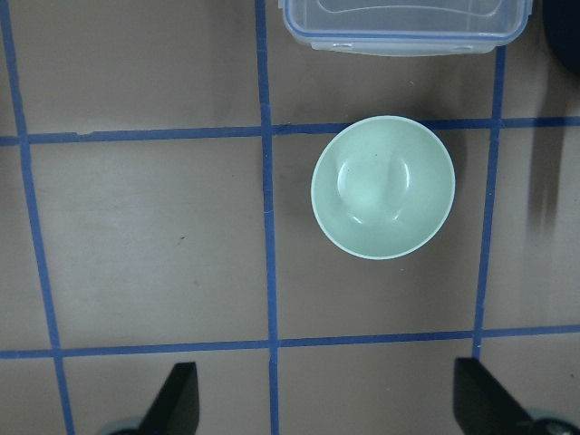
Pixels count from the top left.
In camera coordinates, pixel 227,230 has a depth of 45 cm.
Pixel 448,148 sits 44 cm from the camera.
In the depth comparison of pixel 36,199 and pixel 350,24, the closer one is pixel 350,24.
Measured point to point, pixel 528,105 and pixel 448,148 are 9 cm apart.
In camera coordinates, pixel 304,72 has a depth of 41 cm.
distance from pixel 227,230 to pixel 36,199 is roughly 20 cm
